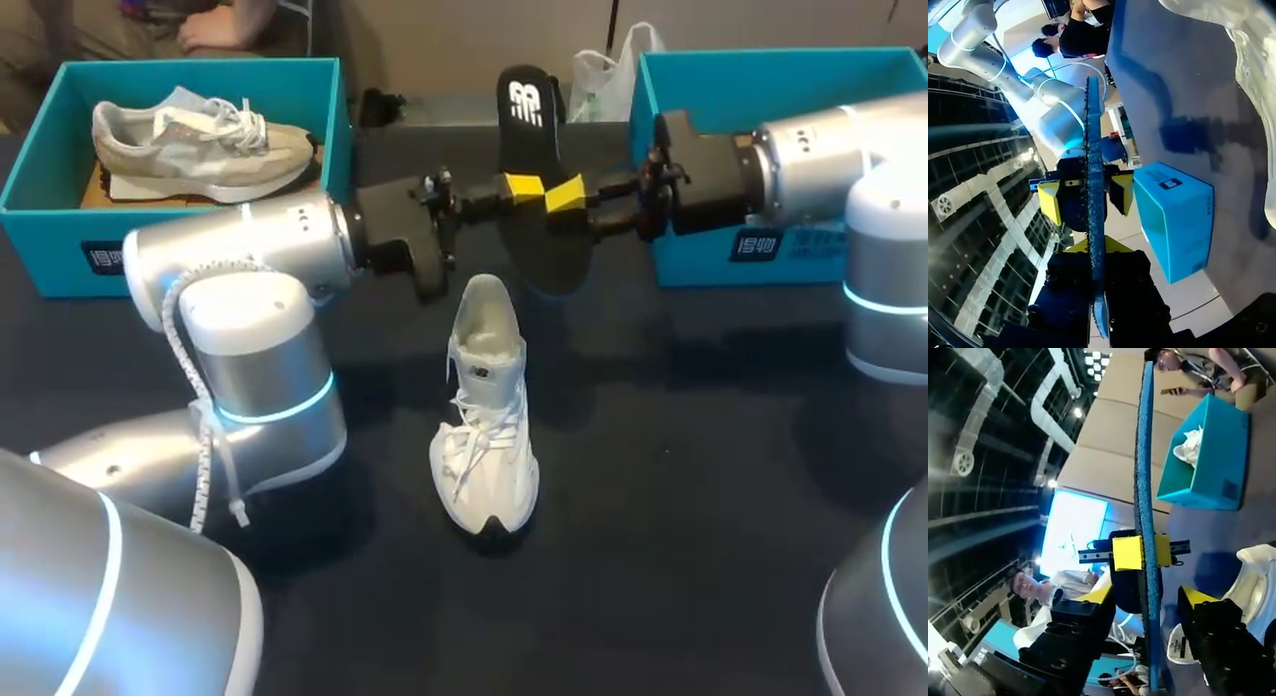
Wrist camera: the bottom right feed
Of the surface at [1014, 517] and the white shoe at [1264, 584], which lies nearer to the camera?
white shoe at [1264, 584]
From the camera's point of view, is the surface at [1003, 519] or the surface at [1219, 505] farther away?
surface at [1003, 519]
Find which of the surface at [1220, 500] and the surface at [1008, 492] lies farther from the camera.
surface at [1008, 492]
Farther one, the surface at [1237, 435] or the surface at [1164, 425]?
surface at [1164, 425]
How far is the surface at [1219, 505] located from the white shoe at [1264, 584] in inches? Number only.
10.8
